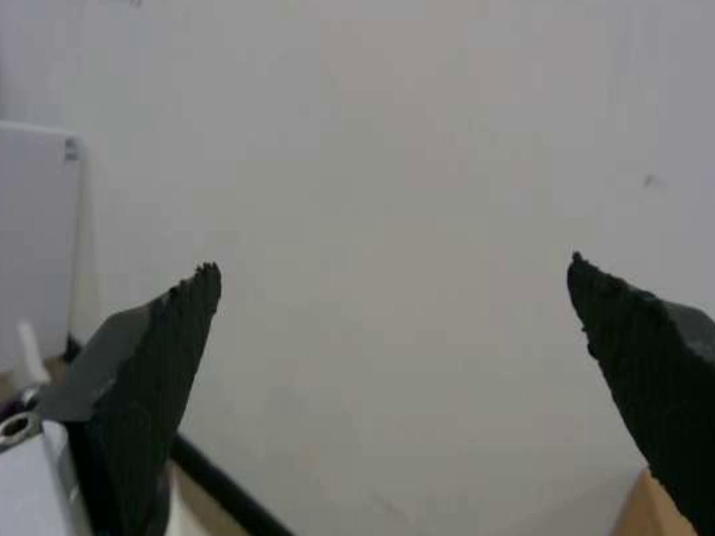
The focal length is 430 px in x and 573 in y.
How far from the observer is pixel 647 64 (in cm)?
49.3

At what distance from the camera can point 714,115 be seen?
47.0 centimetres

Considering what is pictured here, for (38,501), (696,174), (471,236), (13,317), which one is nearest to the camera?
(38,501)

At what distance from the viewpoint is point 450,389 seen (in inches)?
25.24

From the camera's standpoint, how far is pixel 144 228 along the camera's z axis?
897 mm

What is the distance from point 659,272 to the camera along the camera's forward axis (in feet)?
1.666

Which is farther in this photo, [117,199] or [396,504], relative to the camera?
[117,199]

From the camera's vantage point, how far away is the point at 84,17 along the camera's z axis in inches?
35.71

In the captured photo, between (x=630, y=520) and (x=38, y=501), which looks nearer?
(x=38, y=501)

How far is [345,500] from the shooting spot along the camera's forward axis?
0.751m

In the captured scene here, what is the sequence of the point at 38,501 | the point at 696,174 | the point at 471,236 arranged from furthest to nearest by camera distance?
the point at 471,236 → the point at 696,174 → the point at 38,501

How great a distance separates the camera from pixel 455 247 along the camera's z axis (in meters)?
0.616

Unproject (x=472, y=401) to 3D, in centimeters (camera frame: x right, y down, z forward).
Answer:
(17.1, 14.8, 62.7)

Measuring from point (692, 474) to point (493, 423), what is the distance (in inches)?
22.31

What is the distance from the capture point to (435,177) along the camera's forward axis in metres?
0.618

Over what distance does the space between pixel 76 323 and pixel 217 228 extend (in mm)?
497

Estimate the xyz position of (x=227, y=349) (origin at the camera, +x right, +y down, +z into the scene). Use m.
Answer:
(-0.252, 0.119, 0.834)

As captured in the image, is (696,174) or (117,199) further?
(117,199)

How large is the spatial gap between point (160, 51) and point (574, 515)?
0.912 m

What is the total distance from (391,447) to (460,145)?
37.3 cm

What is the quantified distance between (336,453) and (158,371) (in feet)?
2.272

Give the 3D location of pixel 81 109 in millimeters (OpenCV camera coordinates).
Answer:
(-598, -257, 939)

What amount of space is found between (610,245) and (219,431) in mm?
736
